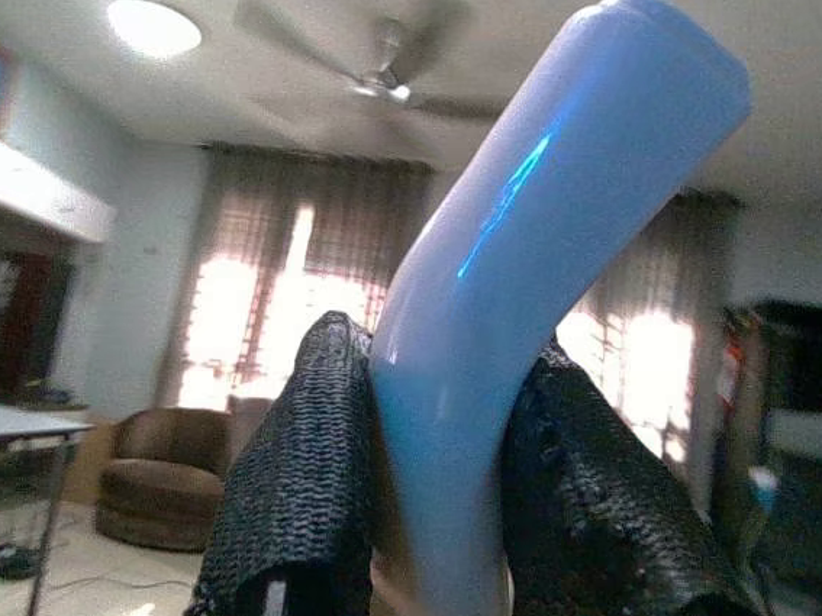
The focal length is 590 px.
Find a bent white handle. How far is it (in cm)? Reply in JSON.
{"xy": [634, 94], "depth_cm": 7.2}
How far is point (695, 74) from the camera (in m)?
0.07
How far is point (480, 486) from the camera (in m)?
0.08
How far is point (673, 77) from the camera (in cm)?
7.1
